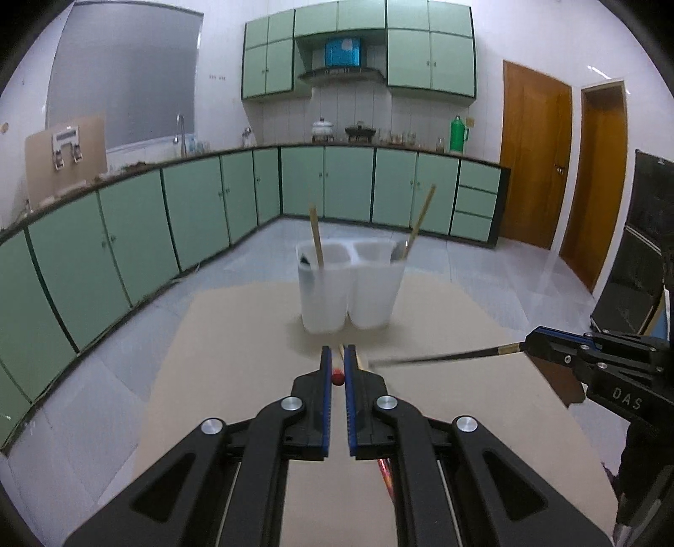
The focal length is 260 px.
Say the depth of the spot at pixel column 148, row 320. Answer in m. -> 1.13m
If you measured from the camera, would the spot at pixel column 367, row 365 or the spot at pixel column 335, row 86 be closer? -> The spot at pixel column 367, row 365
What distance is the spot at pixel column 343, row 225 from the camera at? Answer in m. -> 2.38m
